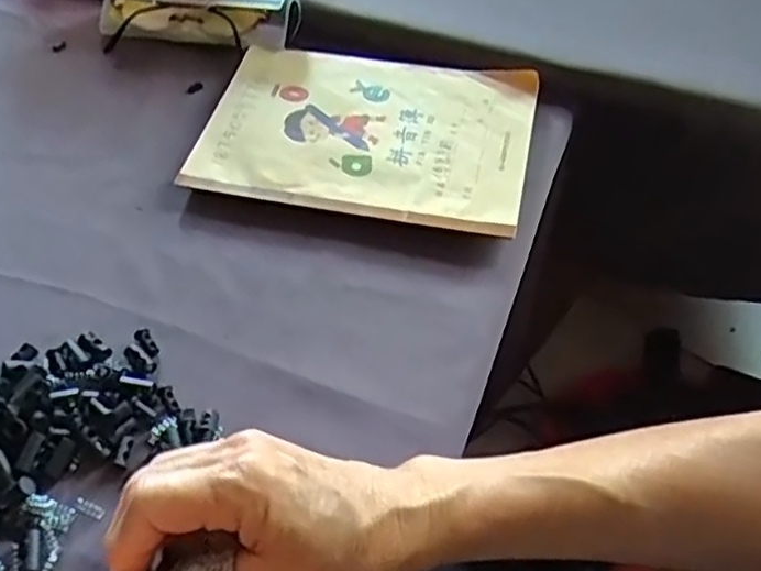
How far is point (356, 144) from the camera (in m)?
0.477
